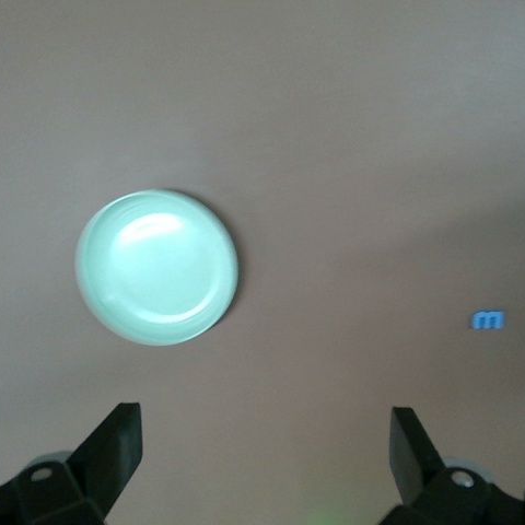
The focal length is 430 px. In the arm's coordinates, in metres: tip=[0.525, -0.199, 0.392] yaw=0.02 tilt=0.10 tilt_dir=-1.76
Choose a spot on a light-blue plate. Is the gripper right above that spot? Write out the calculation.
Light-blue plate: at (156, 265)
Going straight down, the gripper lands at: (291, 257)
Gap right in the picture ≈ -0.177 m
Gap up in the picture ≈ -0.006 m
Picture right, in the arm's axes = (cos(yaw), sin(yaw)) = (cos(0.02), sin(0.02)) = (1.000, 0.020)
Picture up, in the arm's axes = (-sin(yaw), cos(yaw)) = (-0.020, 1.000)
Move = gap right * picture right + gap up * picture up = -0.177 * (1.000, 0.020) + (-0.006) * (-0.020, 1.000) = (-0.177, -0.010) m
New position = tip + move = (0.525, -0.199) + (-0.177, -0.010) = (0.348, -0.209) m
Distance to move = sqrt((-0.177)^2 + (-0.010)^2) = 0.177 m
Lined up (within 0.02 m)? 0.177 >= 0.02, so no
